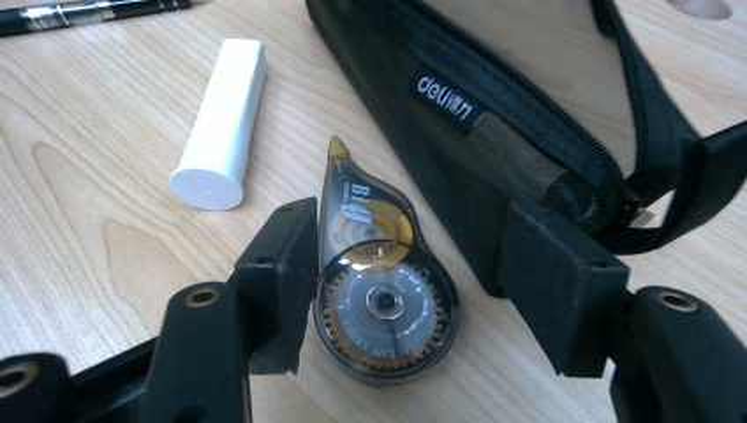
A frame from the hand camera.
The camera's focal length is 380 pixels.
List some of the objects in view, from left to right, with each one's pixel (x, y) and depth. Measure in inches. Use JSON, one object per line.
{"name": "white eraser stick", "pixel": [212, 166], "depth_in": 5.6}
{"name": "black pencil case", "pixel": [487, 104], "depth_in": 4.0}

